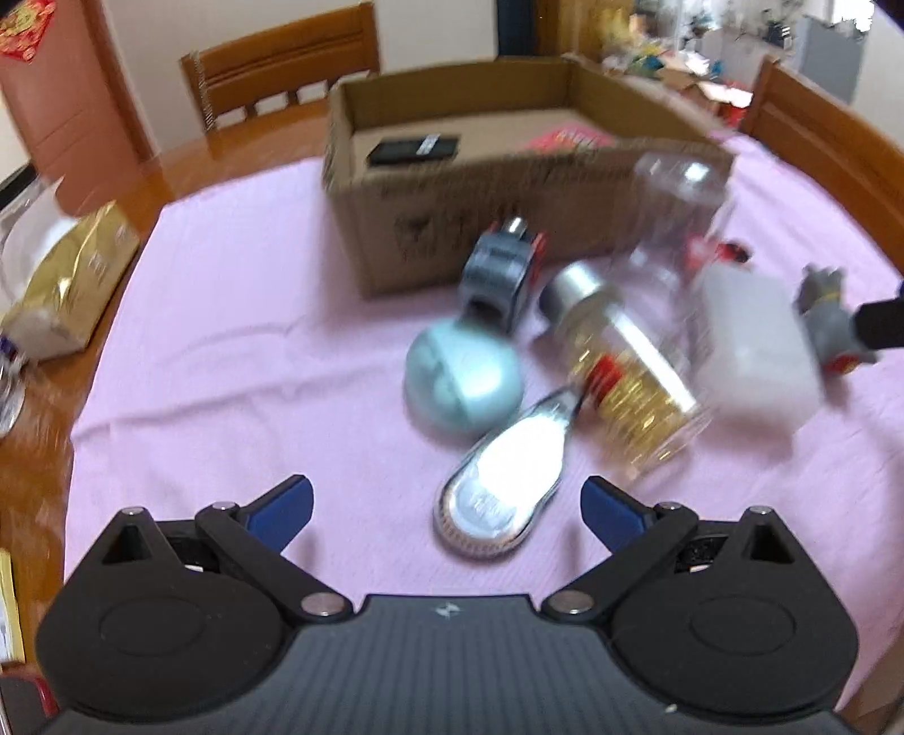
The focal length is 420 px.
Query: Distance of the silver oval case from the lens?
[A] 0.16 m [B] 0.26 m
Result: [A]
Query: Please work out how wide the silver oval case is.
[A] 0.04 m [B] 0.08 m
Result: [A]
